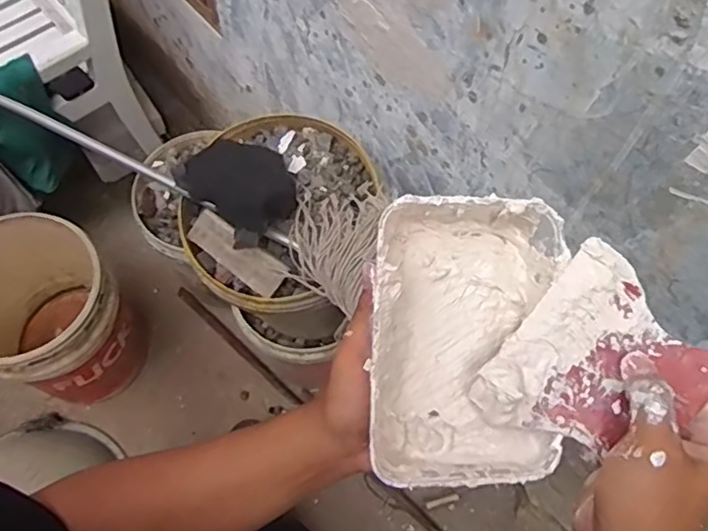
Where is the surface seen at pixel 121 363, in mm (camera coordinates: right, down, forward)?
(-597, 253, 1564)

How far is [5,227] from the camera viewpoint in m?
1.277

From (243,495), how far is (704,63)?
48.9 centimetres

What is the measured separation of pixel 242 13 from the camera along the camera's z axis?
119.4 cm

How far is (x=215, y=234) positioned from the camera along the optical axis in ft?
2.985

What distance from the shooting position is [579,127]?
64.7 cm

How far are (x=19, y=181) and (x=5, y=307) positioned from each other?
0.301 metres

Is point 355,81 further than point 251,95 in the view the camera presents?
No

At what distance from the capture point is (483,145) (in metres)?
0.800

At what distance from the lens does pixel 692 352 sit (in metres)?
0.351

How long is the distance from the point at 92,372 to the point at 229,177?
747 millimetres

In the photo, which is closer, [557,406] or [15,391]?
[557,406]

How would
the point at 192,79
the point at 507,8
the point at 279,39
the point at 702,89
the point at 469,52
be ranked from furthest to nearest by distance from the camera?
the point at 192,79 > the point at 279,39 > the point at 469,52 > the point at 507,8 > the point at 702,89

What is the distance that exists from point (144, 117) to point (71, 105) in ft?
0.803

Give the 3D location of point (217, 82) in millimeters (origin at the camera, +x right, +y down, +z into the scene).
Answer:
(-358, -479, 1589)

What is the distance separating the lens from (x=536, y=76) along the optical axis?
653mm

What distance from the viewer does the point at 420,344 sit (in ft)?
1.275

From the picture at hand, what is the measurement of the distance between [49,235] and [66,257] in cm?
10.9

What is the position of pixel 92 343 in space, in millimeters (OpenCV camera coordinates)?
(-531, 158, 1236)

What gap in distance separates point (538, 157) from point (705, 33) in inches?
10.31

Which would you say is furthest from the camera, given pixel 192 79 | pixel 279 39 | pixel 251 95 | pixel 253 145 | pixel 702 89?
pixel 192 79

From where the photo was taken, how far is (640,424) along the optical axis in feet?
1.059
